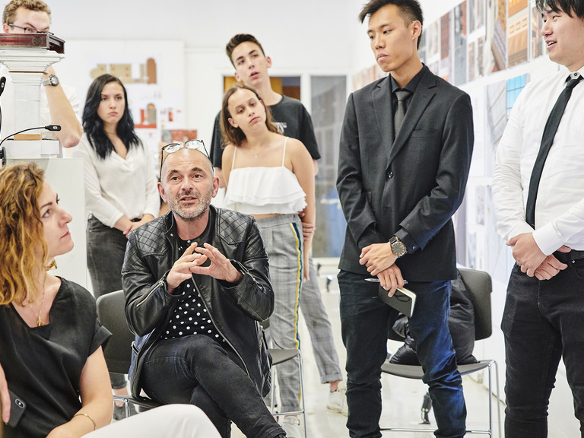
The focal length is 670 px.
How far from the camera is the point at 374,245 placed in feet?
8.04

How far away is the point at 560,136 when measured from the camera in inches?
87.1

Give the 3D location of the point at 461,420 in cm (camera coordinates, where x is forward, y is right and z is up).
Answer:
(251, 64, -76)

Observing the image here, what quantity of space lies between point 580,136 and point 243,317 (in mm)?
1277

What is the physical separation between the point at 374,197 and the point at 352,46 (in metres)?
6.57

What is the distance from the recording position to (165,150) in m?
2.54

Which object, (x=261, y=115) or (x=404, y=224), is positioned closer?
(x=404, y=224)

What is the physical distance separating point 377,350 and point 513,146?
91 cm

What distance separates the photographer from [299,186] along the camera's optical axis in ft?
10.5

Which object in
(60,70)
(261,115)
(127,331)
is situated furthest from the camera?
(60,70)

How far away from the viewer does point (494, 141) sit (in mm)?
3853

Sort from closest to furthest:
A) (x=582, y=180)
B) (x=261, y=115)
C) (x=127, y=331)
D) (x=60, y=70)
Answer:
(x=582, y=180) → (x=127, y=331) → (x=261, y=115) → (x=60, y=70)

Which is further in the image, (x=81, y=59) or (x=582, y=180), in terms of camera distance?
(x=81, y=59)

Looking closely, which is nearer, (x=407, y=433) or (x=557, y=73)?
(x=557, y=73)

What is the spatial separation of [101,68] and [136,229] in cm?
645

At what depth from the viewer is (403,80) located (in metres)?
2.56

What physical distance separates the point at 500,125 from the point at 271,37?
555 cm

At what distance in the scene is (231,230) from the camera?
2449 mm

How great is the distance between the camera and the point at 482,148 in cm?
403

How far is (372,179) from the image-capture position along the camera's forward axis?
256 cm

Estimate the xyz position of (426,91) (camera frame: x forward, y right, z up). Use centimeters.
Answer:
(250, 51, 48)

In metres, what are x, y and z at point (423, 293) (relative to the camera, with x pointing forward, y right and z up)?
(2.48, 0.49, -0.28)

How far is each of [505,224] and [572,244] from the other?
27 cm
